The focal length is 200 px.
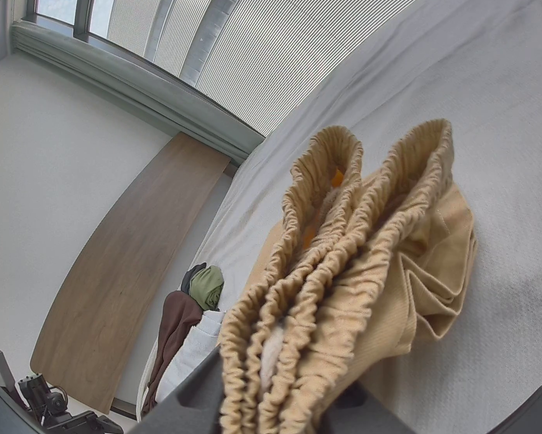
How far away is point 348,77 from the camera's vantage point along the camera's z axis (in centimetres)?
47.2

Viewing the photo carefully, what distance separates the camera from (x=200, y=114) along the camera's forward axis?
3.505 ft

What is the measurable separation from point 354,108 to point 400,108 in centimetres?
13.4

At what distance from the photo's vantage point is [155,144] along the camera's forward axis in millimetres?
1145

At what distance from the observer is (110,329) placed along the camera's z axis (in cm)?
61.2

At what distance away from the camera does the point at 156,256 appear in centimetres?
84.8

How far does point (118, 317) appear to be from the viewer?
2.137 ft

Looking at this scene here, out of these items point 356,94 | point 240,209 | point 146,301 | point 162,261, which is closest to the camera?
point 356,94

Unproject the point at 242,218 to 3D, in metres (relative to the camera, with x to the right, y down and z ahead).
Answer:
(-0.076, 0.003, 0.531)

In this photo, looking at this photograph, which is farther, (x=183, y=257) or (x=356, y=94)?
(x=183, y=257)

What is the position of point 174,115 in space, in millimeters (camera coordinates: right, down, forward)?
(-580, -618, 1086)

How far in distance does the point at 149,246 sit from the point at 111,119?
93.0 cm

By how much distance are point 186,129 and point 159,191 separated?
1.471ft

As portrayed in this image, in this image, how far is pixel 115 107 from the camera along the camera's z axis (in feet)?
3.538

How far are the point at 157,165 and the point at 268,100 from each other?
0.715 metres

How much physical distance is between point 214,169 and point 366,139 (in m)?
1.104

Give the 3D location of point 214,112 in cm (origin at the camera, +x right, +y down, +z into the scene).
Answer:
(-32.5, -60.5, 107.7)

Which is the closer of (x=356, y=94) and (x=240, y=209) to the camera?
(x=356, y=94)

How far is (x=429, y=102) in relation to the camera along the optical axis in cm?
16.8

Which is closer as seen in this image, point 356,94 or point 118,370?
point 356,94

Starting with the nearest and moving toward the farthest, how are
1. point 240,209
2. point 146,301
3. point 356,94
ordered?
point 356,94 < point 240,209 < point 146,301

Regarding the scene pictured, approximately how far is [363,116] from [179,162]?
1094 millimetres

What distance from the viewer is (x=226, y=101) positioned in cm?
110.8
